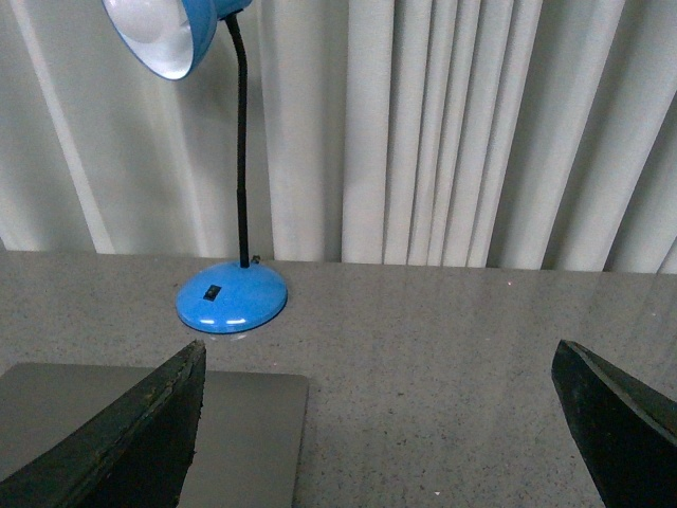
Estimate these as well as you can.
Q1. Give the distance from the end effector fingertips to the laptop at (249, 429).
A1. Approximately 31.0 cm.

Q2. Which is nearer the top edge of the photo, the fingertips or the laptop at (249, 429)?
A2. The fingertips.

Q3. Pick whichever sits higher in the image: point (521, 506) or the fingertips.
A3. The fingertips.

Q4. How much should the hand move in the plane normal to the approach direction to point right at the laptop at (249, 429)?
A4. 8.8 cm to the left; 24.4 cm down.

